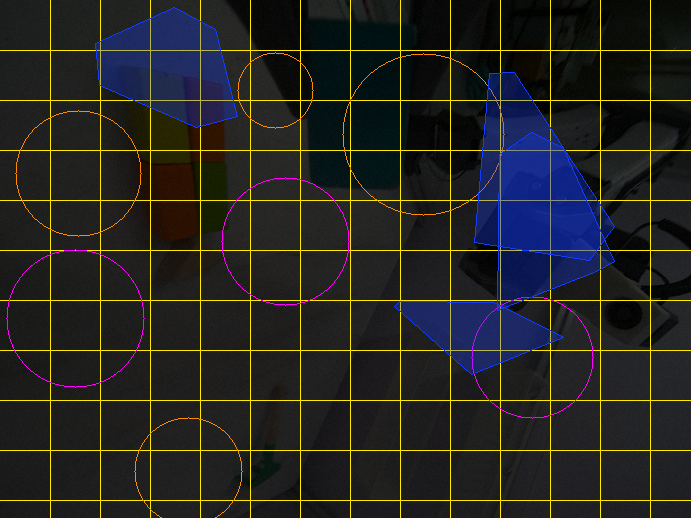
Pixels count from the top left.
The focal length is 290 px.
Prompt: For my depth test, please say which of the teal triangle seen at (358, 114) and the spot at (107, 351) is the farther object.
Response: The spot at (107, 351)

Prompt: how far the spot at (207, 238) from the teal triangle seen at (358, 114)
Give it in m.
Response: 0.28 meters

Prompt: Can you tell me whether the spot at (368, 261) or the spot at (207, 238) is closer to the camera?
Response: The spot at (207, 238)

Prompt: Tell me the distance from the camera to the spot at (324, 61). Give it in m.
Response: 0.08 meters

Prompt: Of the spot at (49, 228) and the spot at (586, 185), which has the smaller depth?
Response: The spot at (49, 228)

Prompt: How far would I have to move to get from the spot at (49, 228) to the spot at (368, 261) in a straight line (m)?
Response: 0.49 meters

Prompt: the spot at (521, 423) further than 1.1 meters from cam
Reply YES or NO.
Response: NO

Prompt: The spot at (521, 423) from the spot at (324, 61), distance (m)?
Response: 0.71 meters

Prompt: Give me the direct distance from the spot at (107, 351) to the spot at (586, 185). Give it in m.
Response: 0.54 meters

